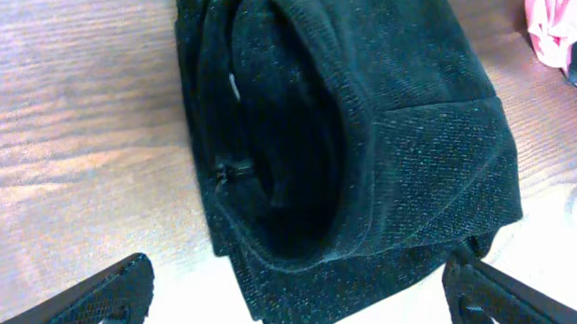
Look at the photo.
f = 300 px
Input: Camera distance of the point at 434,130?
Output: Roughly 20.1 cm
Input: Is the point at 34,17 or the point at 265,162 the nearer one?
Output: The point at 265,162
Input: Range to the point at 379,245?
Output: Roughly 19.4 cm
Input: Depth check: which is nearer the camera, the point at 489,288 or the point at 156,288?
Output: The point at 489,288
